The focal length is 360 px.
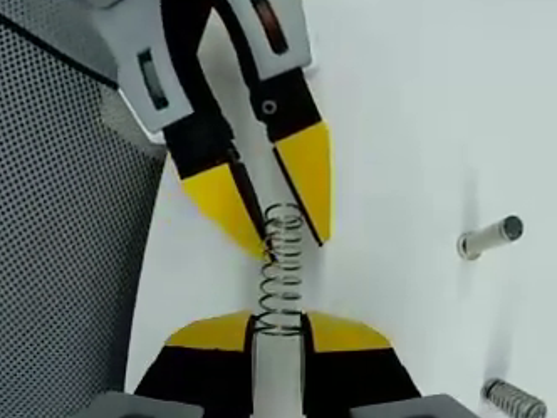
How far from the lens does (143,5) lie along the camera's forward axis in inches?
3.98

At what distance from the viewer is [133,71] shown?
114 mm

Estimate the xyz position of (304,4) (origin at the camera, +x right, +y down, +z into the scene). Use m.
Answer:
(0.023, -0.164, 0.252)

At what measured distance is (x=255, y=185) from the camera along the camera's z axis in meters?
0.221

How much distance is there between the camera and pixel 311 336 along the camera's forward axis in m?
0.098

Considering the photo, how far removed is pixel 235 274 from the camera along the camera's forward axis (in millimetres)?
210

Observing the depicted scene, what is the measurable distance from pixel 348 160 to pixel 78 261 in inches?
7.40

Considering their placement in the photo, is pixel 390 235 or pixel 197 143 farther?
pixel 390 235

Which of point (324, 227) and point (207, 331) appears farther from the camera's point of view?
point (324, 227)

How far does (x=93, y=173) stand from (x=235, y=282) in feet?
0.383

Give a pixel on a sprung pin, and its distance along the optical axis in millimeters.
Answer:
[515,400], 130 millimeters

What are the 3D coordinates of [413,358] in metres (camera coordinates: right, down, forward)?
(0.076, 0.086, 0.179)

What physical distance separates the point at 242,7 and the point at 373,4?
0.184 m

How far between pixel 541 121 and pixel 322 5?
0.191 metres

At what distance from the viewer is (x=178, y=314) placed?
0.687ft

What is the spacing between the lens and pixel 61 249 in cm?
19.7

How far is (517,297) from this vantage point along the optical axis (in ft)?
0.571
